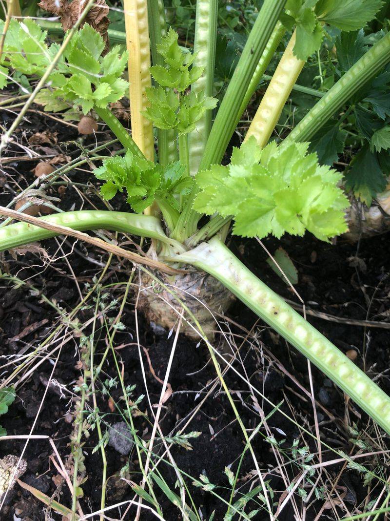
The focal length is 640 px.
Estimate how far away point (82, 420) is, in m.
0.501
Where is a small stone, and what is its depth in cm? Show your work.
Position in the image: (121, 438)
Edges: (116, 423), (125, 455)
Apparent size = √((125 - 116)² + (455 - 423)²) = 33 px
Actual size ≈ 2.7 cm
Depth = focal length × actual size / apparent size = 640 × 2.7 / 33 = 52.4 cm
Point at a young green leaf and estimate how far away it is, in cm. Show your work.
Position in the image: (274, 193)
Edges: (196, 180), (347, 202)
Apparent size = √((347 - 196)² + (202 - 180)²) = 153 px
Actual size ≈ 9.5 cm
Depth = focal length × actual size / apparent size = 640 × 9.5 / 153 = 39.7 cm
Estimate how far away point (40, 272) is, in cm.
57.7
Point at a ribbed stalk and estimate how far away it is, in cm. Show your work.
Position in the image: (276, 95)
Edges: (257, 142), (295, 31)
Apparent size = √((295 - 257)² + (142 - 31)²) = 117 px
Actual size ≈ 9.2 cm
Depth = focal length × actual size / apparent size = 640 × 9.2 / 117 = 50.3 cm
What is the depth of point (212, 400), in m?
0.535
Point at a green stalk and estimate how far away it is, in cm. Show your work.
Position in the image: (263, 64)
Edges: (236, 125), (282, 25)
Apparent size = √((282 - 236)² + (125 - 25)²) = 110 px
Actual size ≈ 8.6 cm
Depth = focal length × actual size / apparent size = 640 × 8.6 / 110 = 50.0 cm
